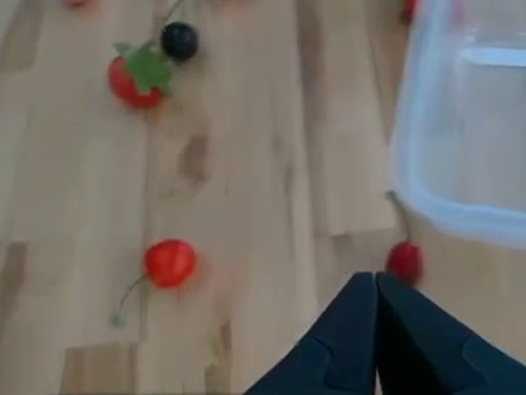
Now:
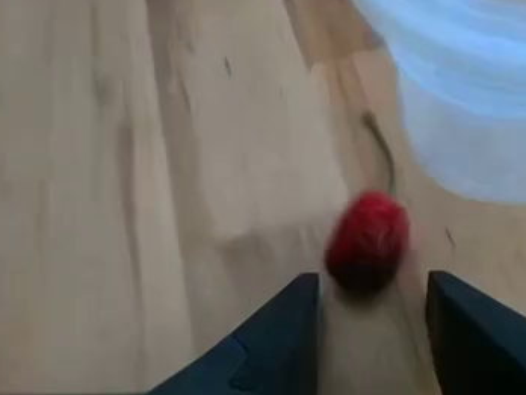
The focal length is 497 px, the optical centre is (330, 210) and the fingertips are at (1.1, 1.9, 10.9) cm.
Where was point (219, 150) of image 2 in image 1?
[335, 188]
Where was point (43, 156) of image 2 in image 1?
[249, 180]
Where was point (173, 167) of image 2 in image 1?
[311, 194]
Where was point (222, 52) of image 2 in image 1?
[341, 130]
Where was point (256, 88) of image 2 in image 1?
[357, 155]
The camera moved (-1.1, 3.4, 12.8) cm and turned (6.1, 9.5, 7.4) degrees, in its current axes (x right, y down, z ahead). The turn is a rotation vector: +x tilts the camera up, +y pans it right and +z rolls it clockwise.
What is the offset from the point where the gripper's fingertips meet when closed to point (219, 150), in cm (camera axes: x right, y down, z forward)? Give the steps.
Match in image 1: (335, 188)
Lens distortion: small
Corrected for the turn = (335, 188) rotated by (-6.1, -9.5, -7.4) degrees = (253, 246)
Disparity in y = 246 - 150 = 96 px
Pixels from centre = 246 - 210 = 36 px
Depth = (focal length · move down - pixels from centre · move ahead) / disparity = (497 · 3.4 - 36 · 12.8) / 96 = (1689.8 - 460.8) / 96 = 1229 / 96 = 12.8 cm
Right of the camera = (x - centre x) · depth / focal length = (219 - 330) · 12.8 / 497 = -2.9 cm
Down from the camera = (y - centre y) · depth / focal length = (150 - 210) · 12.8 / 497 = -1.5 cm
Offset = (right, down, depth) - fingertips = (-2.9, -1.5, 12.8) - (1.1, 1.9, 10.9) = (-4.0, -3.4, 1.9) cm
Would the fingertips close on that exact spot? no
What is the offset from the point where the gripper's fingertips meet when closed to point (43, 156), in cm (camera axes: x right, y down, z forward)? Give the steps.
Match in image 1: (249, 180)
Lens distortion: small
Corrected for the turn = (249, 180) rotated by (-6.1, -9.5, -7.4) degrees = (161, 249)
Disparity in x = 161 - 43 = 118 px
Pixels from centre = 161 - 330 = -169 px
Depth = (focal length · move right - pixels from centre · move ahead) / disparity = (497 · (-1.1) - (-169) · 12.8) / 118 = (-546.7 - (-2163.2)) / 118 = 1616.5 / 118 = 13.7 cm
Right of the camera = (x - centre x) · depth / focal length = (43 - 330) · 13.7 / 497 = -7.9 cm
Down from the camera = (y - centre y) · depth / focal length = (156 - 210) · 13.7 / 497 = -1.5 cm
Offset = (right, down, depth) - fingertips = (-7.9, -1.5, 13.7) - (1.1, 1.9, 10.9) = (-9.0, -3.4, 2.8) cm
Would the fingertips close on that exact spot? no
